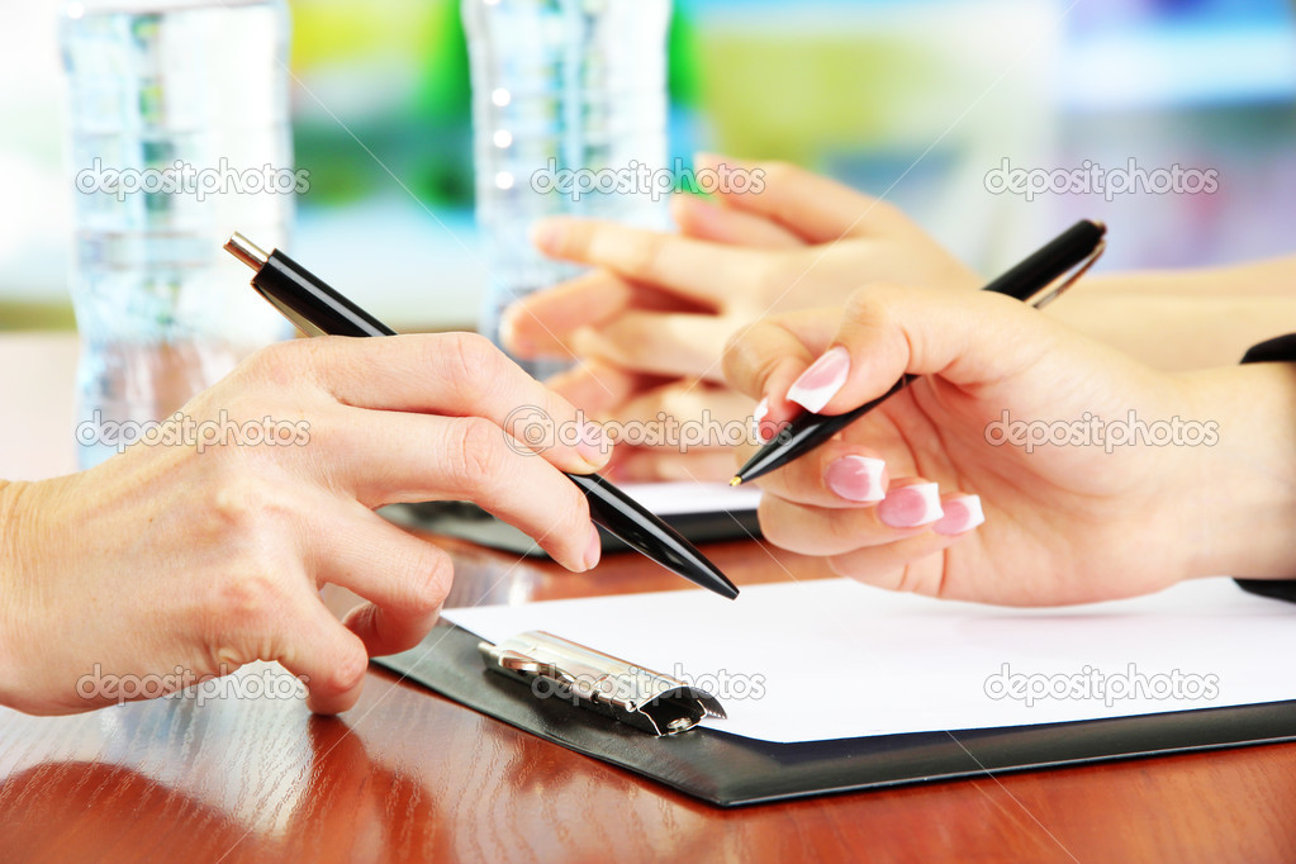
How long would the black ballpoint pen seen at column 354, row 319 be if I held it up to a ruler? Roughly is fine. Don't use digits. Fourteen centimetres.
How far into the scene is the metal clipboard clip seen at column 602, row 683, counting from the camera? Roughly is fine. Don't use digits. Forty-three centimetres.
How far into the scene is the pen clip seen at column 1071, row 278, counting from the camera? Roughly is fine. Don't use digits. Fifty-five centimetres.
